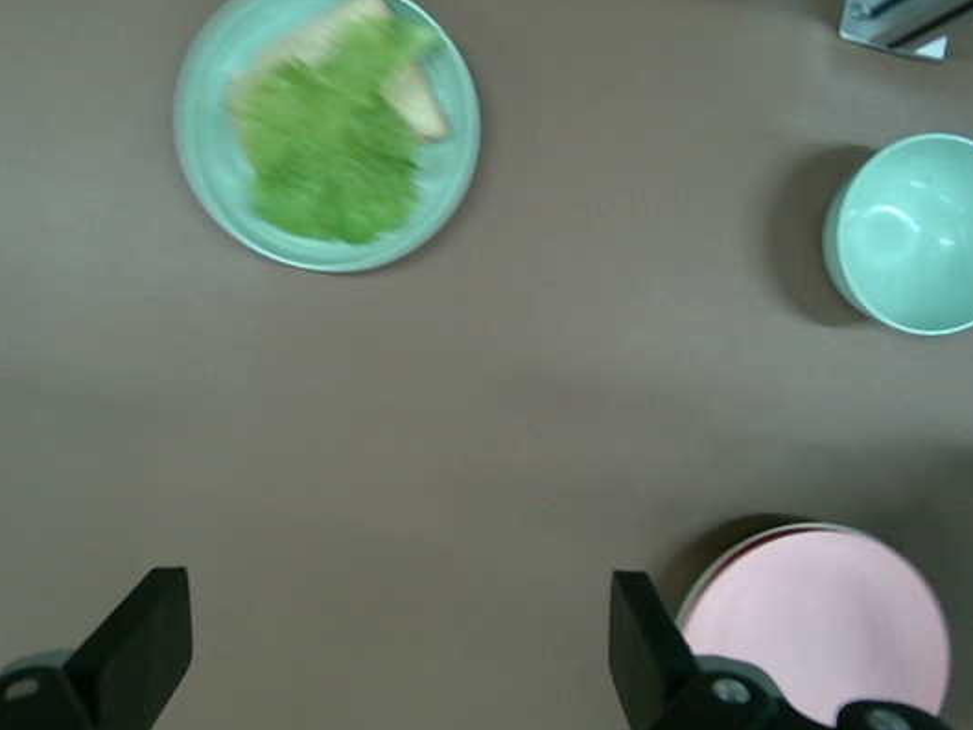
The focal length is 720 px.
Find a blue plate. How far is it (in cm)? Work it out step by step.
Position in the image: (268, 11)
Edges: (189, 52), (465, 190)
Size in the image = sqrt((465 - 189)^2 + (190 - 52)^2) = 309 px
Physical size: about 21.1 cm
Distance = focal length * physical size / size in the image = 720 * 21.1 / 309 = 49.2 cm
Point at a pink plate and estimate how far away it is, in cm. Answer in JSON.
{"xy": [820, 607], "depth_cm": 52.1}
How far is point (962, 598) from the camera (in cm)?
54.3
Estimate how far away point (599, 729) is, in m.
0.535
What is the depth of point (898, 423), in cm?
53.5
